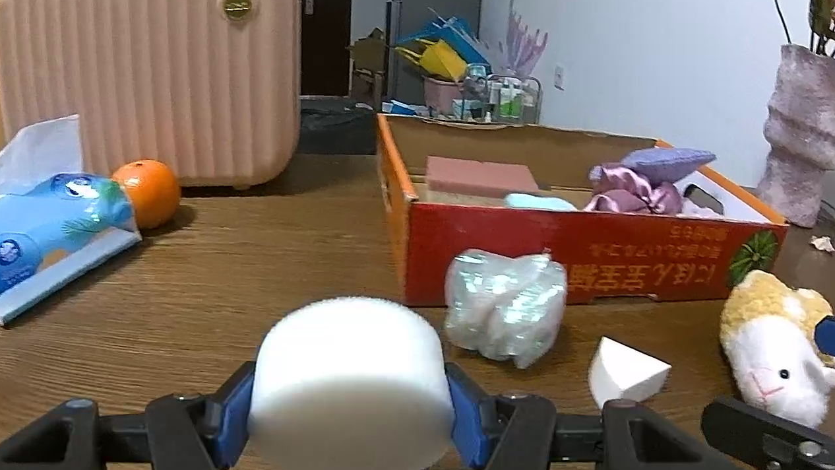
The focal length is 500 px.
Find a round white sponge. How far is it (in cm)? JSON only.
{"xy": [349, 382], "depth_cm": 11.6}
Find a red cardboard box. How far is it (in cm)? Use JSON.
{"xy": [657, 257], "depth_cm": 29.2}
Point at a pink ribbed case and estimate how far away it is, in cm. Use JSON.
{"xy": [123, 36], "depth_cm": 37.2}
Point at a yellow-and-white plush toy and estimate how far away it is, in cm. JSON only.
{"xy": [756, 331], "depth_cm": 21.2}
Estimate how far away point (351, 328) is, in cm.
12.7
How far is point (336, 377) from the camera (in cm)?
11.6
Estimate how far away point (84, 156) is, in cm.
41.9
